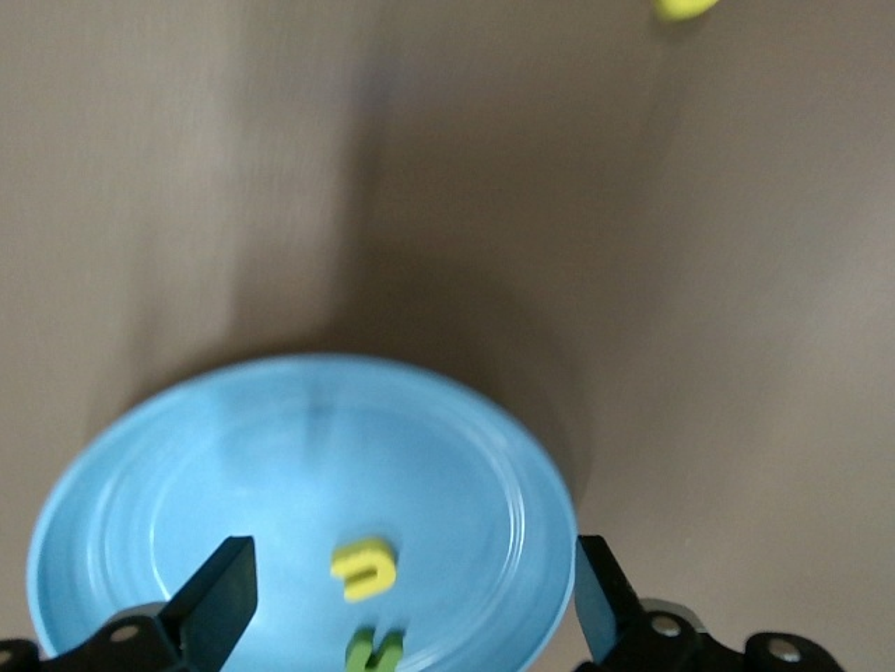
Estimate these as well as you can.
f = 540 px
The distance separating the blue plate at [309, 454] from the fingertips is 5.9 centimetres.
